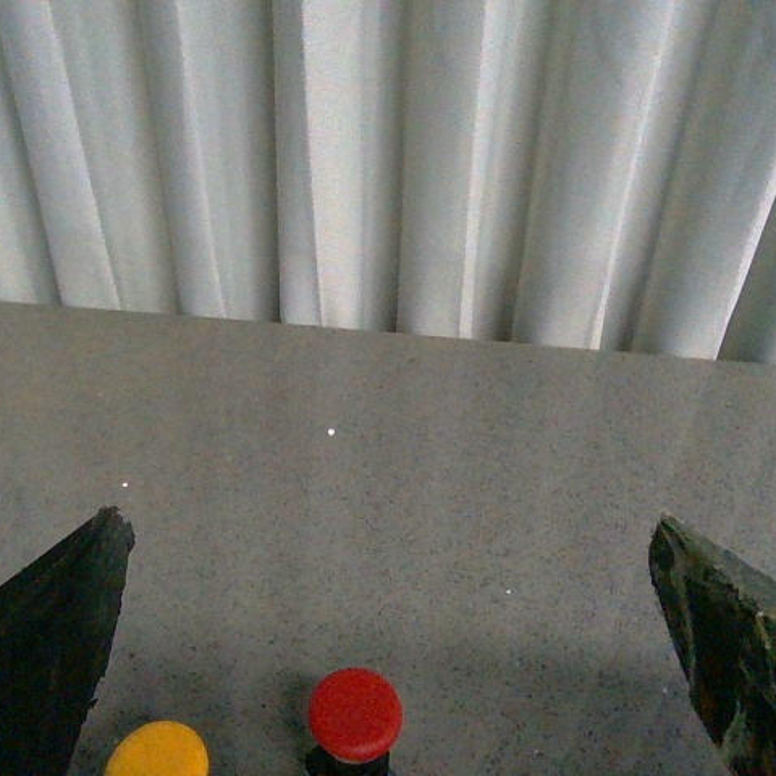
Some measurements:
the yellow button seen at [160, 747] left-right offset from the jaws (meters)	0.072 to the left
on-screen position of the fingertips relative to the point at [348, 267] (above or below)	below
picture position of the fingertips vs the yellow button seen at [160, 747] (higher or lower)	higher
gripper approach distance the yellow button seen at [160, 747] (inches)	2.7
